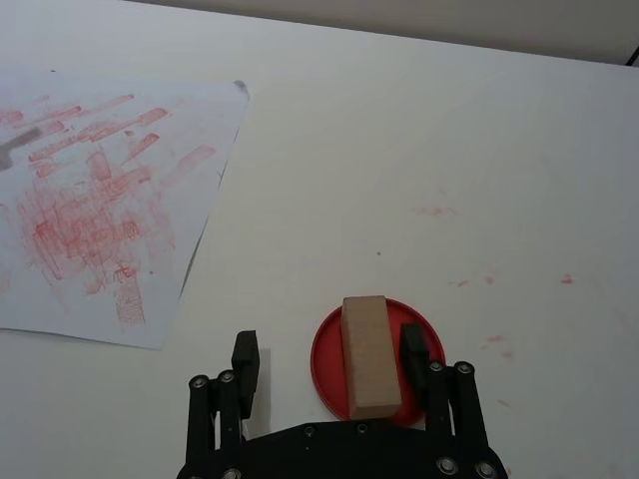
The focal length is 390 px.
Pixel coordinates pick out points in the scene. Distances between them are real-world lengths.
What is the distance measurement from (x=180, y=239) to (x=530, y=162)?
0.237 meters

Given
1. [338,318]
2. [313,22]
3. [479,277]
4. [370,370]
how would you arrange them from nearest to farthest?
[370,370], [338,318], [479,277], [313,22]

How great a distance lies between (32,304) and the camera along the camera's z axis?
0.207 m

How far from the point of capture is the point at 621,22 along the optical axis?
0.980 feet

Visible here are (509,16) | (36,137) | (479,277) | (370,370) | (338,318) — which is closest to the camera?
(370,370)

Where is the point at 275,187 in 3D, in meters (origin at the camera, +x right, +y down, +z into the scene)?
(-0.028, -0.034, 0.255)

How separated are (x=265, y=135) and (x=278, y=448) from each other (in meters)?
0.220

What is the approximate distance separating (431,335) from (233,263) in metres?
0.114

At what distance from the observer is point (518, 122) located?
28.9 cm

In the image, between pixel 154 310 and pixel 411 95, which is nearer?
pixel 154 310

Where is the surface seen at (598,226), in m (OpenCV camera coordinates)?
(0.174, -0.009, 0.242)

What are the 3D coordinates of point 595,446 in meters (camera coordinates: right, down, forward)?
(0.124, 0.093, 0.175)

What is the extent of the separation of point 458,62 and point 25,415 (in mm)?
365

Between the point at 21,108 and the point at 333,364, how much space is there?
29.5cm

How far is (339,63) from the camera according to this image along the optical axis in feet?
1.052

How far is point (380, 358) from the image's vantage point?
0.161 metres

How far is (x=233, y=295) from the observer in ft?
0.697

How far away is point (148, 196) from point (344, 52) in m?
0.199

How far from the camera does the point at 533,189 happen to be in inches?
10.15

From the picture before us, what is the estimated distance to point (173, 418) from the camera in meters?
0.179

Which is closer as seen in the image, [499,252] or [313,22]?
[499,252]

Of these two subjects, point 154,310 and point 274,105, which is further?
point 274,105

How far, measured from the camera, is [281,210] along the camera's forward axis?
0.244 metres
